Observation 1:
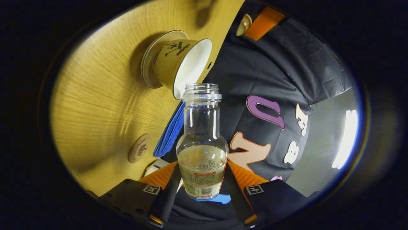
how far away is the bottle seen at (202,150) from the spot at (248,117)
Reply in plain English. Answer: ~630 millimetres
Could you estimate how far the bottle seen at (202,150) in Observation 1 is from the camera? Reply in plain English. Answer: I'd say 93 millimetres.
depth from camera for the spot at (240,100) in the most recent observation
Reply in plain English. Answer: About 672 millimetres.
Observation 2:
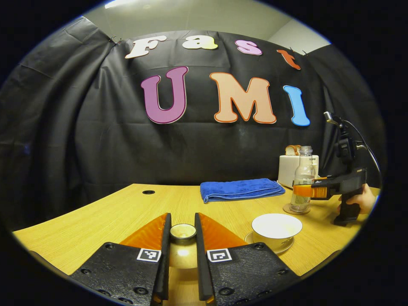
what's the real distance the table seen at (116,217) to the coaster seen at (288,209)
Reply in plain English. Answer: approx 463 millimetres
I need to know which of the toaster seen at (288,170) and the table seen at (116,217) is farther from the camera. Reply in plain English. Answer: the toaster
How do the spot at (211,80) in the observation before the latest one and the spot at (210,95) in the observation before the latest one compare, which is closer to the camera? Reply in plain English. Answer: Going with the spot at (210,95) in the observation before the latest one.
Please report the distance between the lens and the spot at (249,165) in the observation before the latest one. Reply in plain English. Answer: About 564 millimetres from the camera.
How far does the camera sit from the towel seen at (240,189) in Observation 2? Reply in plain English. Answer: Maybe 516 millimetres.
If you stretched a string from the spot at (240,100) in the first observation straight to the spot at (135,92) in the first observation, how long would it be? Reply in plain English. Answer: Straight line: 659 millimetres.
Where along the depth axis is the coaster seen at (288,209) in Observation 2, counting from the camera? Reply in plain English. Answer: Its depth is about 301 millimetres.
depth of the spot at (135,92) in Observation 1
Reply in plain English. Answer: Approximately 126 millimetres.
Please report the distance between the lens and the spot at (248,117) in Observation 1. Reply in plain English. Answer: Maybe 644 millimetres.
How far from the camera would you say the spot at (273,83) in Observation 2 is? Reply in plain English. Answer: The camera is 627 millimetres from the spot at (273,83) in Observation 2.
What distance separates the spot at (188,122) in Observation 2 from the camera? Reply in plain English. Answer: Its depth is about 640 millimetres.
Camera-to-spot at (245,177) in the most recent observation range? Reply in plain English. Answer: About 650 millimetres from the camera.
